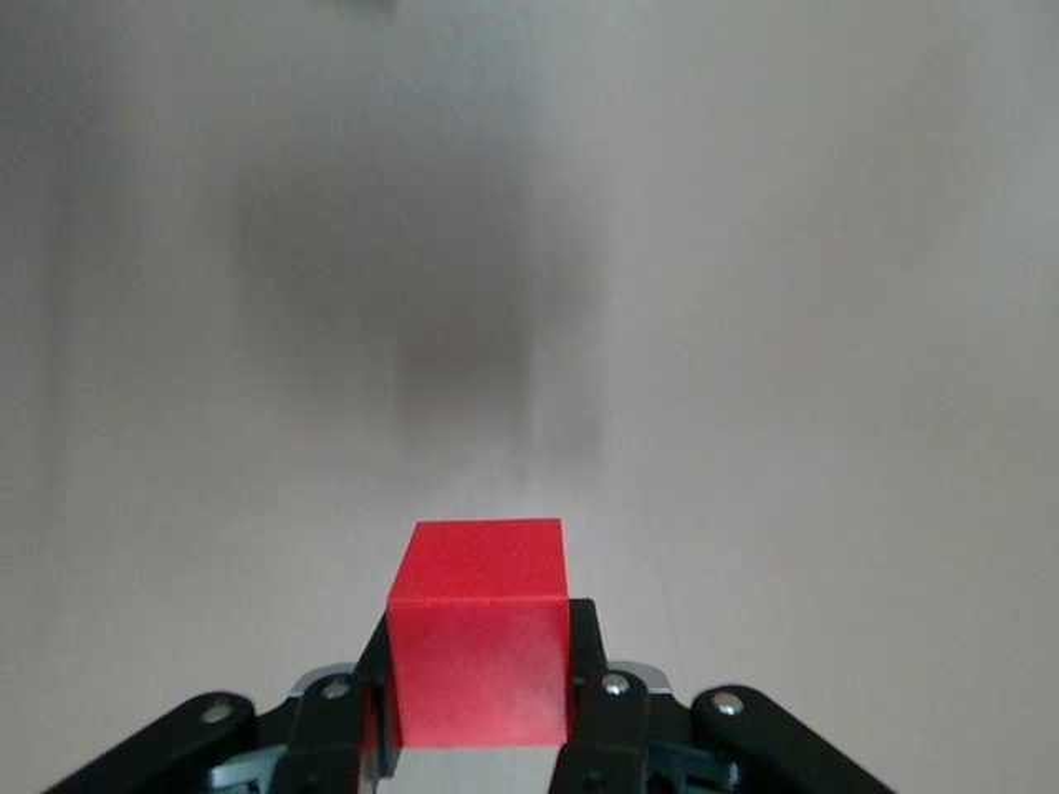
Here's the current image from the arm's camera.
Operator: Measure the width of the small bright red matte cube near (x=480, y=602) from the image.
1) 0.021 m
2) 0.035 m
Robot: 2)
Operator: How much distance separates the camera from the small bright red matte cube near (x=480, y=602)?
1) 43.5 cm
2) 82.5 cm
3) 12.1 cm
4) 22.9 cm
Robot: 3)
